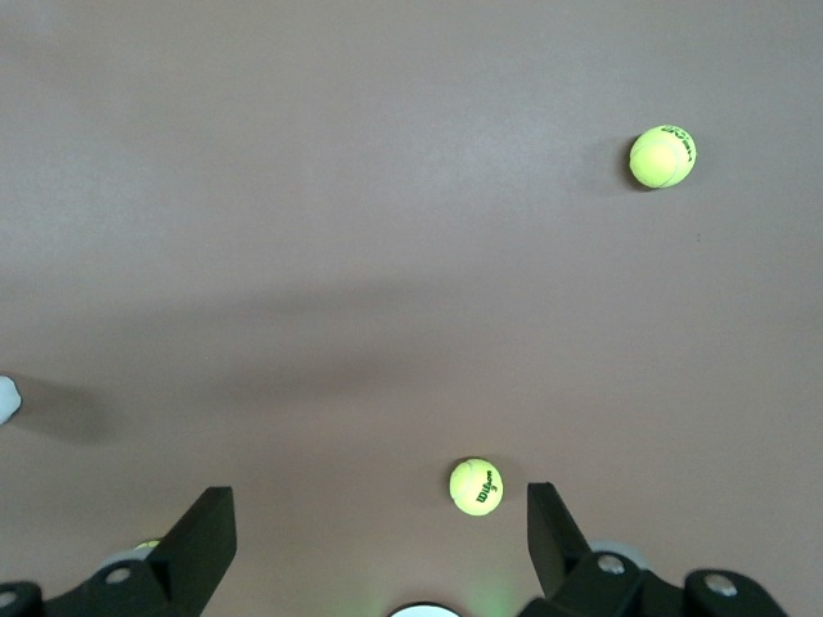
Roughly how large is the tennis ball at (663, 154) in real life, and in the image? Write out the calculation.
True size ≈ 6.5 cm
Opposite edges: (663, 125), (663, 187)
Size in the image = 187 - 125 = 62 px
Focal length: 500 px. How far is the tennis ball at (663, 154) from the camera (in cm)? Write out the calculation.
Distance = focal length · true size / size in the image = 500 · 6.5 / 62 = 52.4 cm
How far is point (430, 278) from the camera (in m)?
0.617
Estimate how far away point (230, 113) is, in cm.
58.3
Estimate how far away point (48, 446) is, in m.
0.681
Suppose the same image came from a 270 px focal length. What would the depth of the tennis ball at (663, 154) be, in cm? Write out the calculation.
Distance = focal length · true size / size in the image = 270 · 6.5 / 62 = 28.3 cm
